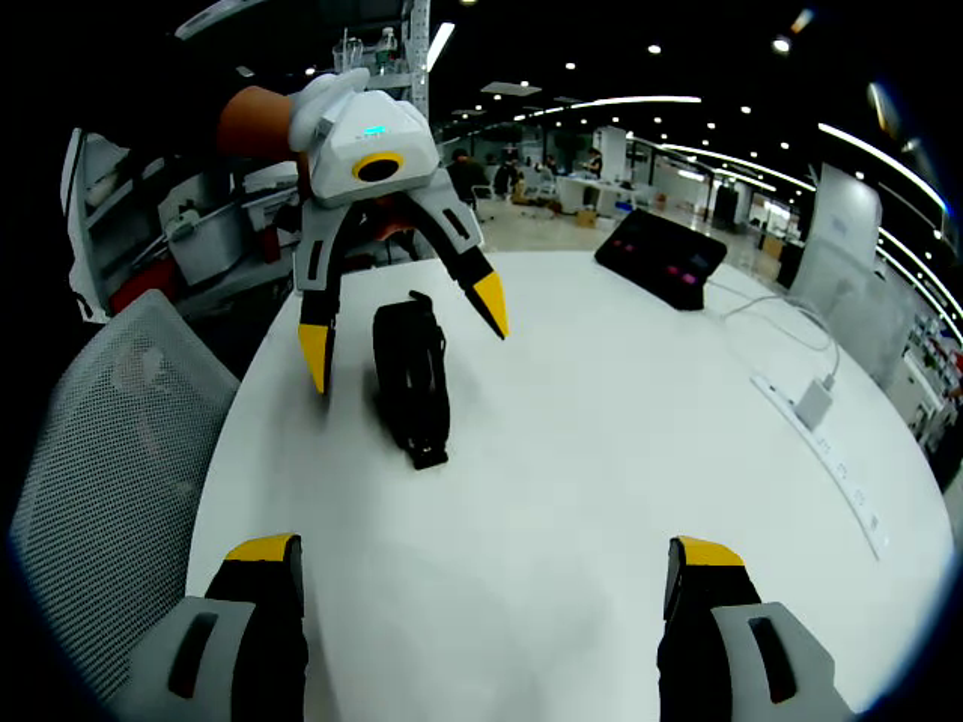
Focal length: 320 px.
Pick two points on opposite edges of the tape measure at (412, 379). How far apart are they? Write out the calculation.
Physical size ≈ 4.7 cm
Edge pixels: (378, 382), (446, 377)
Apparent size = √((446 − 378)² + (382 − 377)²) = 68 px
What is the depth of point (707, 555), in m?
0.073
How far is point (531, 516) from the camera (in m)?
0.179
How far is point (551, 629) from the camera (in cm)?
12.6
